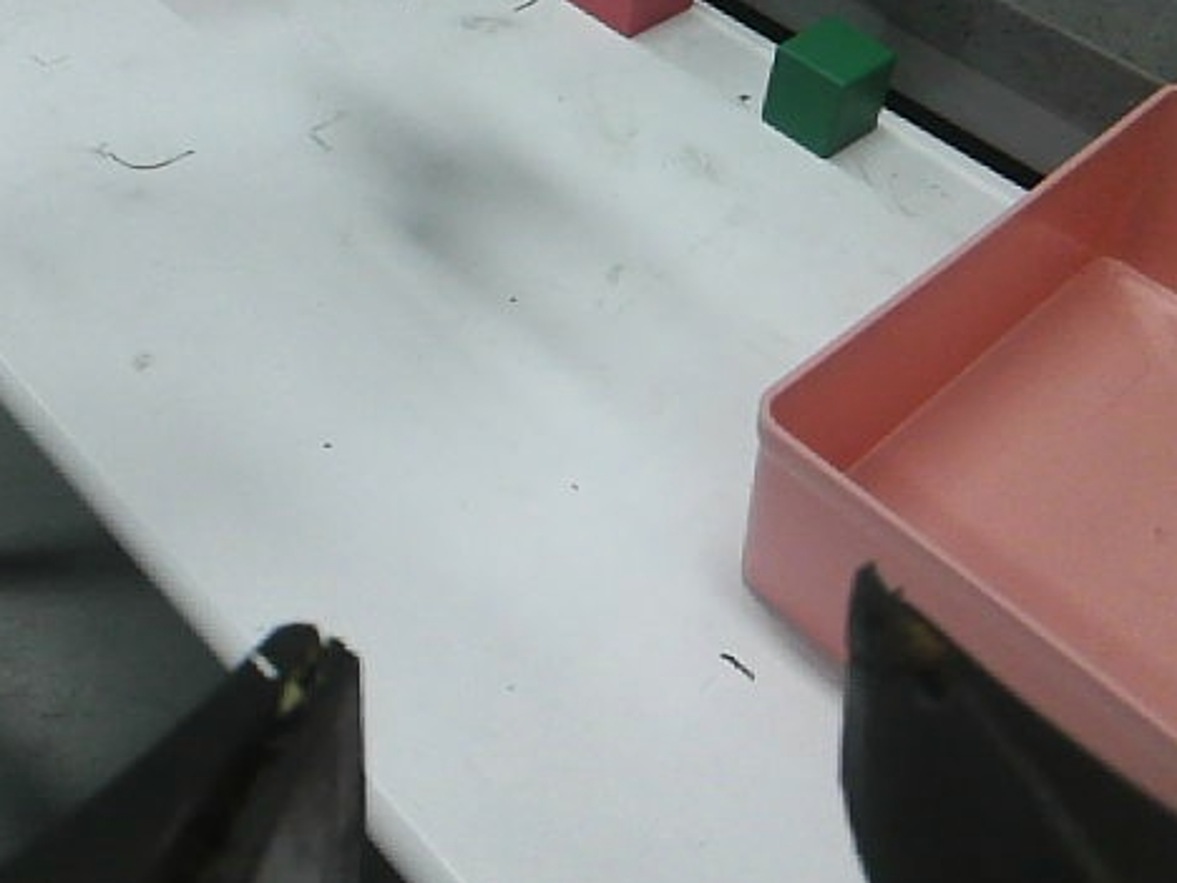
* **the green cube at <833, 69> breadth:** 7 centimetres.
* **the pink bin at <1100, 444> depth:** 56 centimetres.
